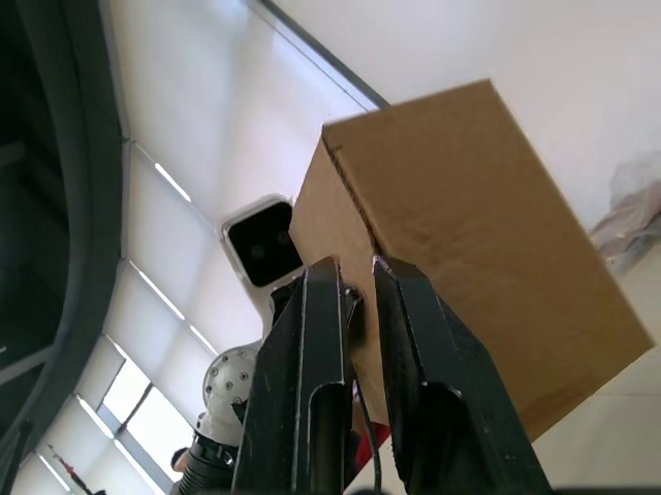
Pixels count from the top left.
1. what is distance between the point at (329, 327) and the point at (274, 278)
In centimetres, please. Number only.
15.8
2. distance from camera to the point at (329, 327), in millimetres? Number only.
68
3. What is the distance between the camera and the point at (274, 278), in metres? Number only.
0.223
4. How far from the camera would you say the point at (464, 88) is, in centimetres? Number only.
11.8
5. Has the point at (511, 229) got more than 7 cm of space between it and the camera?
Yes.
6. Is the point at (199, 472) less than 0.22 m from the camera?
No.
